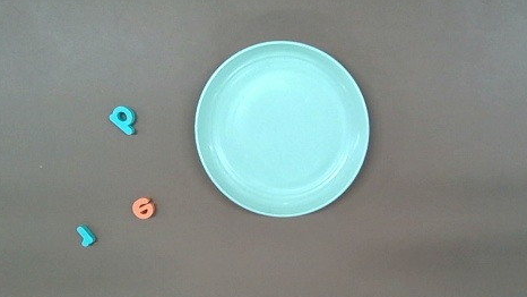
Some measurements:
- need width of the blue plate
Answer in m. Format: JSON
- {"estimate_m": 0.20}
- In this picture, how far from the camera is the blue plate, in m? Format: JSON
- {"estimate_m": 0.51}
